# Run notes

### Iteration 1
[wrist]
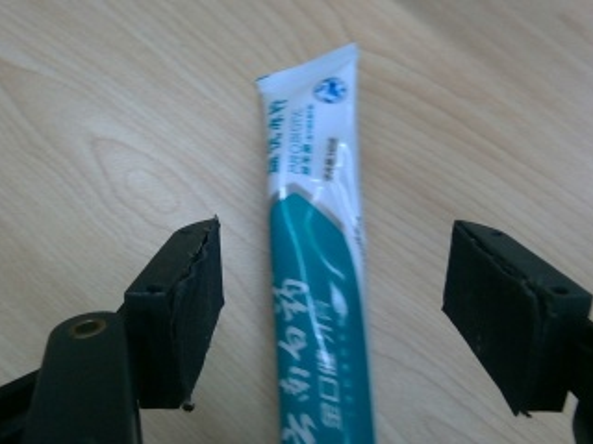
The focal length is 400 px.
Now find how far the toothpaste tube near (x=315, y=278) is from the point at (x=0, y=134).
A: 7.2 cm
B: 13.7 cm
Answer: B
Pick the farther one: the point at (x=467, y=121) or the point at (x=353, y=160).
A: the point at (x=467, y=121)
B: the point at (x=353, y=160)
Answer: A
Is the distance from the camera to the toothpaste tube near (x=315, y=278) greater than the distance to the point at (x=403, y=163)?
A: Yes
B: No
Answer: B
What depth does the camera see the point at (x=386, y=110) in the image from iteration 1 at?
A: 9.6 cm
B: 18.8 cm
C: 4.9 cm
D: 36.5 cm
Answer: B

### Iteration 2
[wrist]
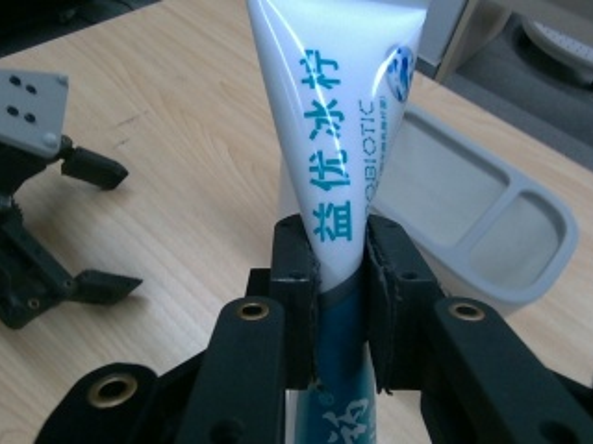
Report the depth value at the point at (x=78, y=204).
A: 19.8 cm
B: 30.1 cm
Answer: B
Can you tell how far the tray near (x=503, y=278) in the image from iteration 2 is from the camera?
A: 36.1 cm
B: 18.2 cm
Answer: B

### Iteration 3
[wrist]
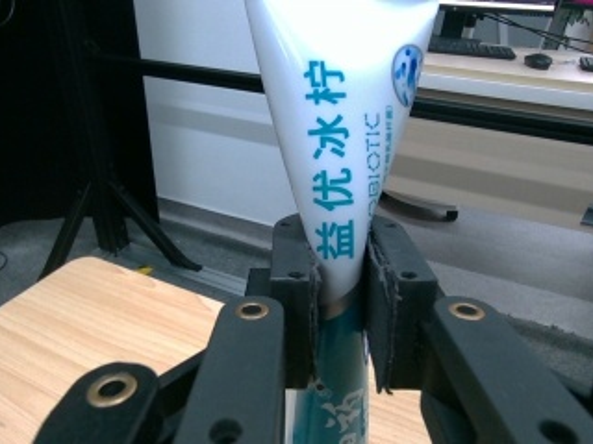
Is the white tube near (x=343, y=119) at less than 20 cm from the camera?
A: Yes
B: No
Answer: A
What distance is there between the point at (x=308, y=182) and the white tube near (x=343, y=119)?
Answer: 1.4 cm
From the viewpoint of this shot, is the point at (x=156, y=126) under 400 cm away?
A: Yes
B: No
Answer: A
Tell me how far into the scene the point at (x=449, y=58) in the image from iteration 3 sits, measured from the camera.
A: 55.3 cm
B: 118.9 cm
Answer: B

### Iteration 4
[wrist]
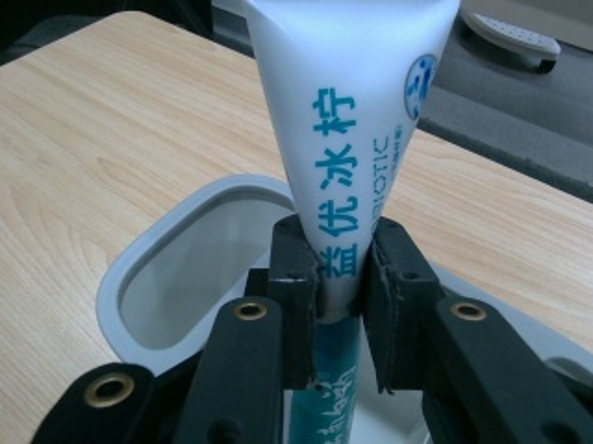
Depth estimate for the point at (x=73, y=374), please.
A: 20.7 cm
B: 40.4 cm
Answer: A
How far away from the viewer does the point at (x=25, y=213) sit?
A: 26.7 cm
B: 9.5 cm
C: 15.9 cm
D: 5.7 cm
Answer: A
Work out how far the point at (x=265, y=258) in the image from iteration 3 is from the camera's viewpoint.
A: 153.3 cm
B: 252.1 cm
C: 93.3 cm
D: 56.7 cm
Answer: A
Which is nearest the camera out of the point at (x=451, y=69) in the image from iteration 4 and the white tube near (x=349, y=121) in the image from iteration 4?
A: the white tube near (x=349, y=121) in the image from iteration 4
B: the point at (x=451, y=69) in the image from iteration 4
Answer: A

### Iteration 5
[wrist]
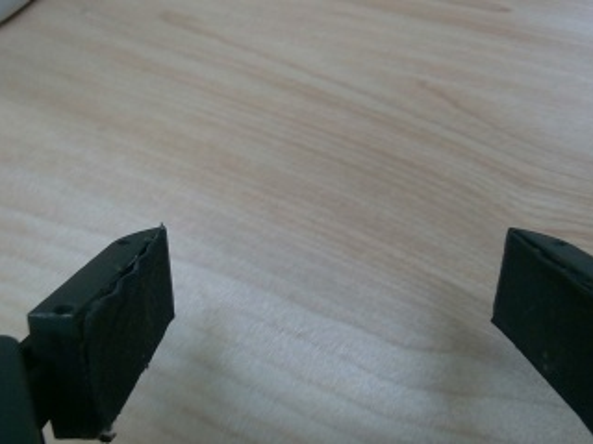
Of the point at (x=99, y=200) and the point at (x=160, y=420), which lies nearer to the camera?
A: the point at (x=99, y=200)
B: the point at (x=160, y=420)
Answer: B
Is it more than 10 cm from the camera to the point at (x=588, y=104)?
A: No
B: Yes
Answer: B
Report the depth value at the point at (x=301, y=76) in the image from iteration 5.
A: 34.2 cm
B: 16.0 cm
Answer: B
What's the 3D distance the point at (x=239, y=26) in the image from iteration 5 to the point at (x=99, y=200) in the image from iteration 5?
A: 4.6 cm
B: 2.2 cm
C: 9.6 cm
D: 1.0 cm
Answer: C
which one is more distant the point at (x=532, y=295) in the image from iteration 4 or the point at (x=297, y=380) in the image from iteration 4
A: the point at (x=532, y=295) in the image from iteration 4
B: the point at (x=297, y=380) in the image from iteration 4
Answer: A
